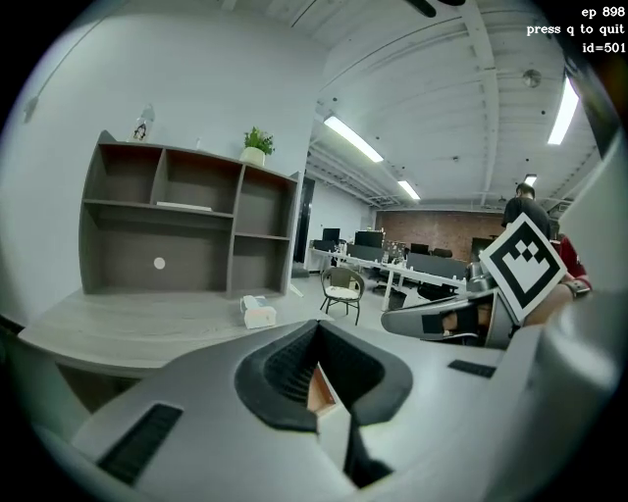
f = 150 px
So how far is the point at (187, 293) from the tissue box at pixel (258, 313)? 14 inches
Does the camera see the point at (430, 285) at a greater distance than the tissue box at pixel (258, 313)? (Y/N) Y
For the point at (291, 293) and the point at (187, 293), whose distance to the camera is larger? the point at (291, 293)
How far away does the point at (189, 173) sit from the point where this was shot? 18 inches
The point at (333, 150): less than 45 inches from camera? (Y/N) N
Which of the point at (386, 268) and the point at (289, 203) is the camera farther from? the point at (386, 268)
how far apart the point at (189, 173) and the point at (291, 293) 28 inches
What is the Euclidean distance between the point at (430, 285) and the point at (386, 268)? 33 inches
